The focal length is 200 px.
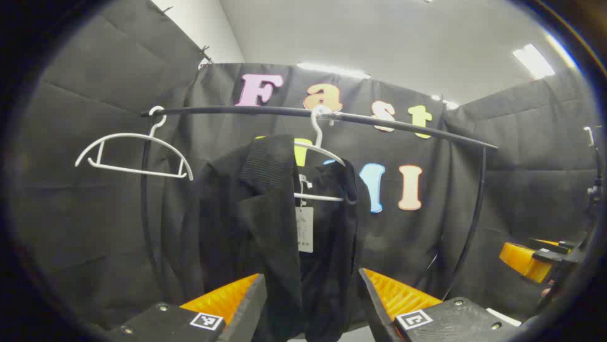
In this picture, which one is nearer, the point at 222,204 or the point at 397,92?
the point at 222,204

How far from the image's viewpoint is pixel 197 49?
3.222 ft

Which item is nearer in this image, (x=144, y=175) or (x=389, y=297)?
(x=389, y=297)

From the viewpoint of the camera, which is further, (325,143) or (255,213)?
(325,143)

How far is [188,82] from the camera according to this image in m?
1.00

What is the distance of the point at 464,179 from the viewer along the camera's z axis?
0.76 m

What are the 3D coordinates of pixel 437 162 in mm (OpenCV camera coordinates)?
(674, -52, 836)

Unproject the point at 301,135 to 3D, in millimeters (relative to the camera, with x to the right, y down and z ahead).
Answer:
(-12, -210, 1020)

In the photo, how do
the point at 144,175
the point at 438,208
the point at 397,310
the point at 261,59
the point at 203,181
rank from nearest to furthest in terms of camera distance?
the point at 397,310
the point at 203,181
the point at 144,175
the point at 438,208
the point at 261,59

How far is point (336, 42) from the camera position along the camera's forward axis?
188.7 centimetres

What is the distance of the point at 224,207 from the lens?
0.811 feet

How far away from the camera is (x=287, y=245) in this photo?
0.833ft

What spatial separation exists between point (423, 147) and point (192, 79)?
57.73 inches

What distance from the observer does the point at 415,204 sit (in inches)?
33.62

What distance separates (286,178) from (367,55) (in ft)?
8.16

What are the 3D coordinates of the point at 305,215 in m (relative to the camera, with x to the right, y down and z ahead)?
(0.005, 0.091, 0.347)

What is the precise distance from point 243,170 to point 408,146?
0.90m

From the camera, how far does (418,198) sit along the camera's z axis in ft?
2.79

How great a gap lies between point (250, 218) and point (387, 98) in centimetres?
104.3

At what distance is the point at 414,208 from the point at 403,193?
0.10 m

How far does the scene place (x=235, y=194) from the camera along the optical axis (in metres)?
0.25

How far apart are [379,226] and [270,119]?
856 mm

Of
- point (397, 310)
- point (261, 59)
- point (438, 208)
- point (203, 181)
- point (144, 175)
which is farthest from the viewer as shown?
point (261, 59)
